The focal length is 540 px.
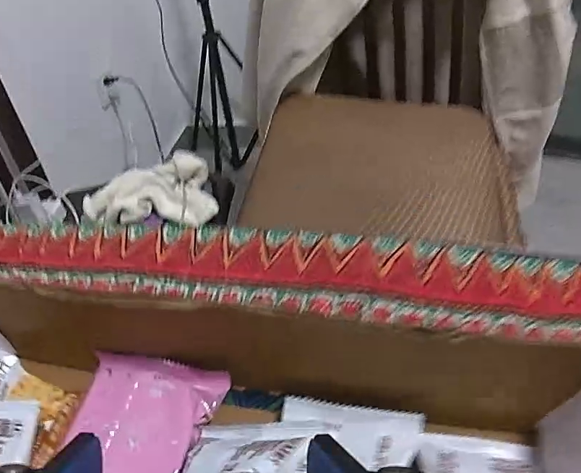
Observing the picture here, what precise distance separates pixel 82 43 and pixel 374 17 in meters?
0.68

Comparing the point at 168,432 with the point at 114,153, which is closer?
the point at 168,432

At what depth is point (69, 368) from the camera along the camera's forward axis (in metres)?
0.28

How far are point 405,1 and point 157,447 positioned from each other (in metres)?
0.84

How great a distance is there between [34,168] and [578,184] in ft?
5.05

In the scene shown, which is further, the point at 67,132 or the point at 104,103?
the point at 104,103

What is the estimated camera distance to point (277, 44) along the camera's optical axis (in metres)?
0.88

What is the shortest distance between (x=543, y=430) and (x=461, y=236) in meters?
0.48

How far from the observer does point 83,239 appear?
0.37 meters

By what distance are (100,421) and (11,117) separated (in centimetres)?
85.4

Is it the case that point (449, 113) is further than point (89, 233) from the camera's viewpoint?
Yes

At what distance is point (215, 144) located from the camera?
5.559 ft

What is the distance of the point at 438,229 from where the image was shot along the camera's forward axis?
2.269ft

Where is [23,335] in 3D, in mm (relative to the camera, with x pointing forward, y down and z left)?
(268, 52, 147)

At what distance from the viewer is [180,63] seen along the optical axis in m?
1.54

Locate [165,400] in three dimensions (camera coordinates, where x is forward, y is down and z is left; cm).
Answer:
(23.5, 7.5, 5.7)

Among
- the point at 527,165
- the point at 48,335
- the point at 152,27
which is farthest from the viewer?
the point at 152,27

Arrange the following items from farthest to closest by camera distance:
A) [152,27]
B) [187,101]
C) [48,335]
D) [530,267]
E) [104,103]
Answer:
[187,101], [152,27], [104,103], [530,267], [48,335]

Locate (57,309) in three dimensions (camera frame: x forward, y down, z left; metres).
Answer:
(0.246, 0.035, 0.114)

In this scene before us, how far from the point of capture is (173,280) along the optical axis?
1.087 feet

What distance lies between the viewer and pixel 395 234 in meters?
0.69

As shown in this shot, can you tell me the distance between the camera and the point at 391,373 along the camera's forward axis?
222mm

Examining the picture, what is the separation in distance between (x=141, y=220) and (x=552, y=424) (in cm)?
72.2
